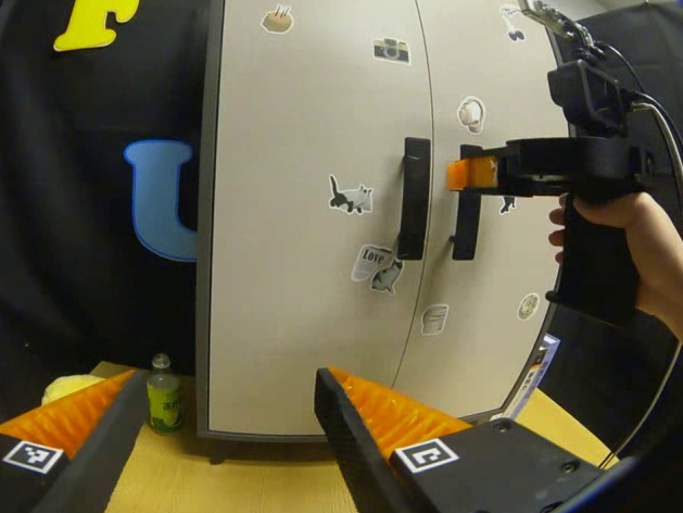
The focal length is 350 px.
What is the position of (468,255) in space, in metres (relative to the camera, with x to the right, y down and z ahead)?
(0.157, 0.004, 0.406)

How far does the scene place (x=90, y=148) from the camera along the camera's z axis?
595 mm

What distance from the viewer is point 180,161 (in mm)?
668

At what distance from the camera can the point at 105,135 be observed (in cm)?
59.9

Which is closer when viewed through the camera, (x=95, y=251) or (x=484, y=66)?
(x=484, y=66)

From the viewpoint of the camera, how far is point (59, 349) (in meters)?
0.695

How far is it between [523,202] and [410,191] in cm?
20.3

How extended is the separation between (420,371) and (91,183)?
790mm

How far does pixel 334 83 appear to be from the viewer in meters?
0.351

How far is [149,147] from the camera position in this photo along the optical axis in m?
0.640

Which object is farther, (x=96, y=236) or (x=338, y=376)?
(x=96, y=236)

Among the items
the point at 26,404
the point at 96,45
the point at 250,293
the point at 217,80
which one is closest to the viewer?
the point at 217,80

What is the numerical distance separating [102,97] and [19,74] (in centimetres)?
26.6

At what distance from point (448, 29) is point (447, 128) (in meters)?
0.166

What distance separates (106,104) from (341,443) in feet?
2.752

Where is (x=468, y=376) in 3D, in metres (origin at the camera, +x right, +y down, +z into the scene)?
(0.214, 0.214, 0.501)

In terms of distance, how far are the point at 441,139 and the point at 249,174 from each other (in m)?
0.238

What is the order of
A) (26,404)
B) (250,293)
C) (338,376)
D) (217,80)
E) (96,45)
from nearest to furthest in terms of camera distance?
(338,376) < (217,80) < (250,293) < (96,45) < (26,404)

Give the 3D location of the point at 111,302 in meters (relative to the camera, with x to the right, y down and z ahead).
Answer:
(-0.545, 0.148, 0.705)

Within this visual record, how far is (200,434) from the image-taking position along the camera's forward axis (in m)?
0.453

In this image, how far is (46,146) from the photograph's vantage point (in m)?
0.542

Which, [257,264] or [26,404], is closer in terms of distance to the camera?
[257,264]

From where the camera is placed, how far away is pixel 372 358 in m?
0.460
